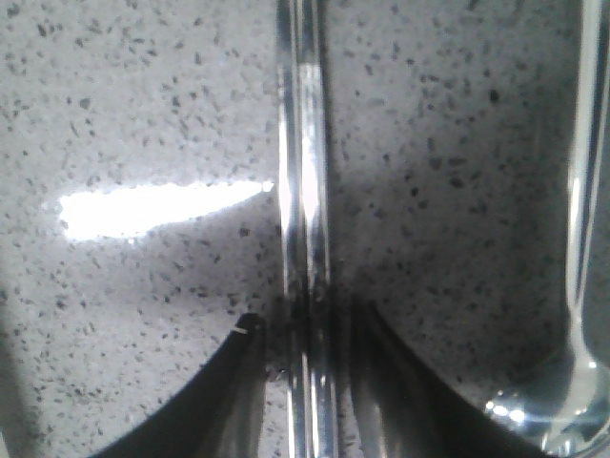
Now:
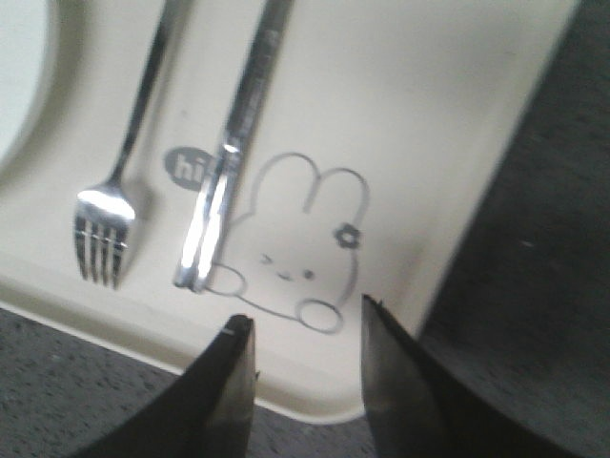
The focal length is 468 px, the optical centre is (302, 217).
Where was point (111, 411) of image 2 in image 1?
out of view
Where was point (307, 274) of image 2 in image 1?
out of view
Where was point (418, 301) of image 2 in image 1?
out of view
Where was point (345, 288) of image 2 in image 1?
out of view
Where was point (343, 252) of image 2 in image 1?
out of view
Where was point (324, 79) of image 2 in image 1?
out of view
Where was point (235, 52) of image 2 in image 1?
out of view
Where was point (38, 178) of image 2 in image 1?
out of view
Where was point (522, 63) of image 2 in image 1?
out of view
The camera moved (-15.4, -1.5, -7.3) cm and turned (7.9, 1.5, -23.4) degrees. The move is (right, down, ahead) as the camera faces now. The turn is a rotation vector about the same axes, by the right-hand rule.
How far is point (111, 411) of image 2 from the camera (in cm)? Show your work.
Same point in image 1: out of view, so can't triangulate
Depth by eye ≈ 22.3 cm
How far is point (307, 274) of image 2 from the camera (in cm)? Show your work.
Same point in image 1: out of view, so can't triangulate
Depth by eye ≈ 20.3 cm
